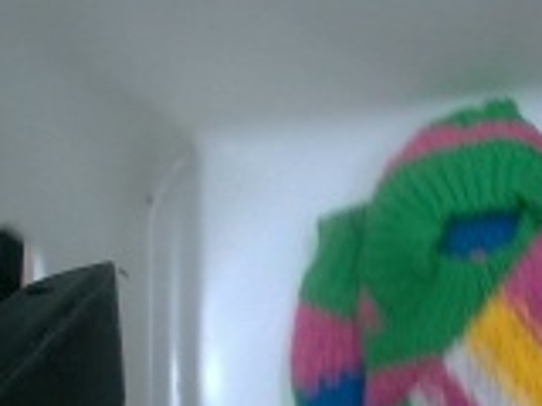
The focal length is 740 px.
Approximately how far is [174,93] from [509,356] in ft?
0.397

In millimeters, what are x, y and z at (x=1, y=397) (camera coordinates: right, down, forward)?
(-24, 18, 68)

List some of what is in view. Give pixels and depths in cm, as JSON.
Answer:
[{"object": "socks", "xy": [540, 390], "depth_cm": 14.8}]

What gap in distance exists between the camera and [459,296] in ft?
0.579

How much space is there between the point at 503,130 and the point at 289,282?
0.245 feet

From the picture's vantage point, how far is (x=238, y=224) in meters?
0.228

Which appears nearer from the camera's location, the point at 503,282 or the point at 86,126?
the point at 503,282

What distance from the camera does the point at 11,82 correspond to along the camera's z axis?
6.74 inches

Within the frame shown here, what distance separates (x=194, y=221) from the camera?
23.1 cm

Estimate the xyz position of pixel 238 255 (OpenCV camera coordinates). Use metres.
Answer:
(-0.009, 0.016, 0.225)

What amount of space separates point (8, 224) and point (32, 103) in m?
0.030

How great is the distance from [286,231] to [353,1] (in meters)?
0.070

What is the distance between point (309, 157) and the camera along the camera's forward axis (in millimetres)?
233

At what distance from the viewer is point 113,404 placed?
0.303 feet

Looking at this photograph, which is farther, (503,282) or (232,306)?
(232,306)

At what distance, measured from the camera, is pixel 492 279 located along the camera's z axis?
0.571 feet

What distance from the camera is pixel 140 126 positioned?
0.219 metres

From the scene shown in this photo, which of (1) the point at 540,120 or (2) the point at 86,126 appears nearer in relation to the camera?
(2) the point at 86,126
